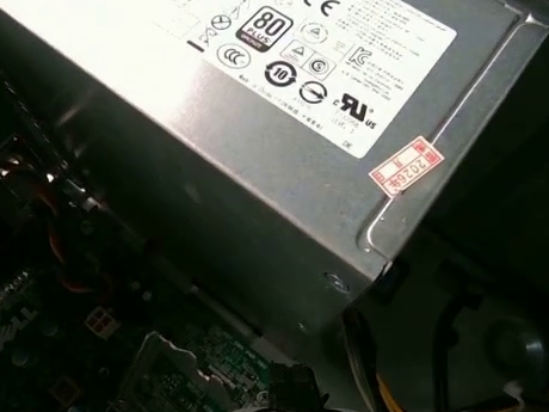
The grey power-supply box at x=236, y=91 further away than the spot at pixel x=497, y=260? No
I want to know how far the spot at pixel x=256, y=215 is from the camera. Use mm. 99
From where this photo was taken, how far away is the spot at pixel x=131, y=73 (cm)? 10.0
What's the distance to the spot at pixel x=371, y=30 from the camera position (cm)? 10.7
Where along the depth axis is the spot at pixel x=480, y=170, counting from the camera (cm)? 19.6
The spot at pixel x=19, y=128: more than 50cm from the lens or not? No
